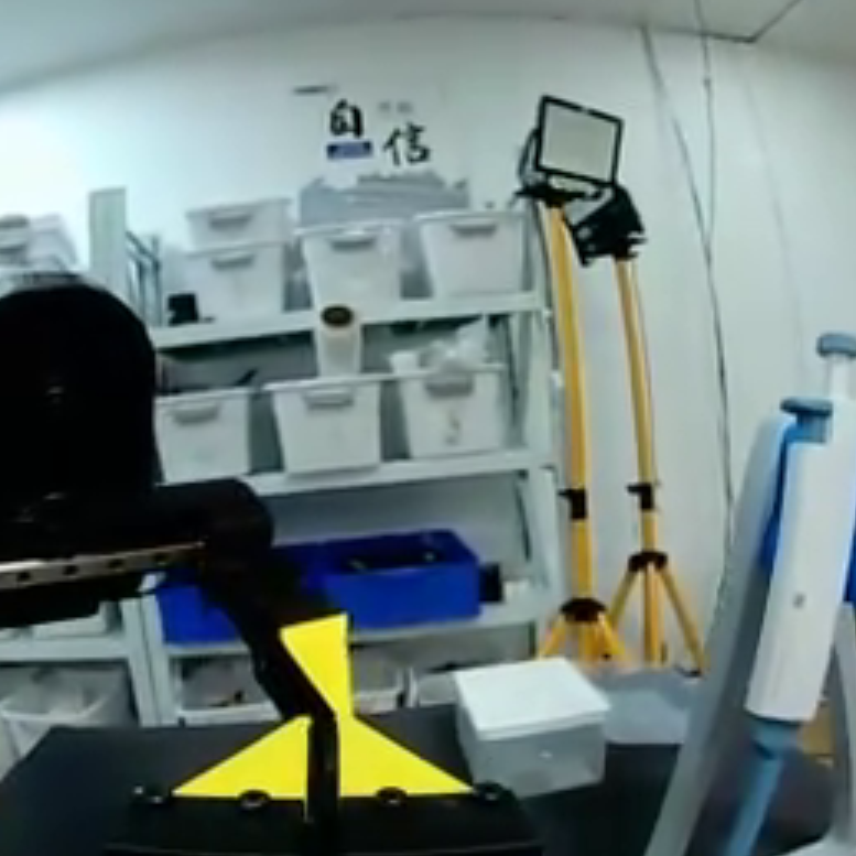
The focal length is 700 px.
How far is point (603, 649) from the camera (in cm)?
169.9
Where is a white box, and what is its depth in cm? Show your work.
Location: (325, 414)
Edges: (278, 429), (377, 421)
Size in the image = sqrt((377 - 278)^2 + (429 - 421)^2) = 99 px
True size: about 24.7 cm
Distance from the camera = focal length * true size / size in the image = 700 * 24.7 / 99 = 174.6 cm
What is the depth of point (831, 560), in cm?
20.0
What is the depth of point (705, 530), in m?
2.326
